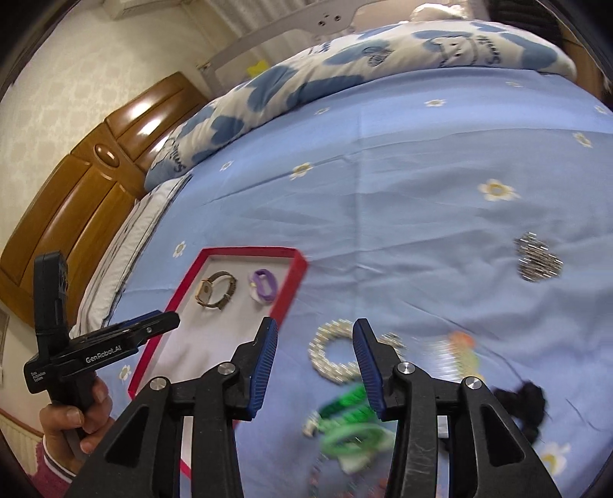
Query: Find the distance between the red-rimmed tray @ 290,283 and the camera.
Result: Approximately 0.251 m.
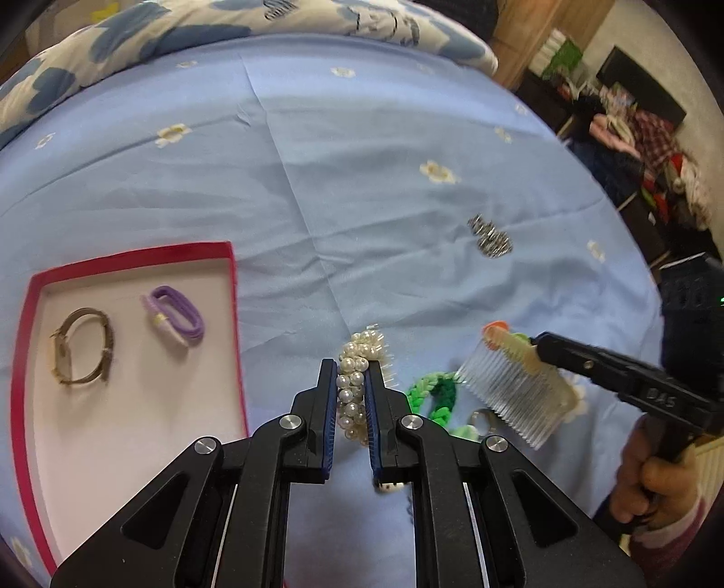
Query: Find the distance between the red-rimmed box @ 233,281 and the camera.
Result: Approximately 0.165 m.
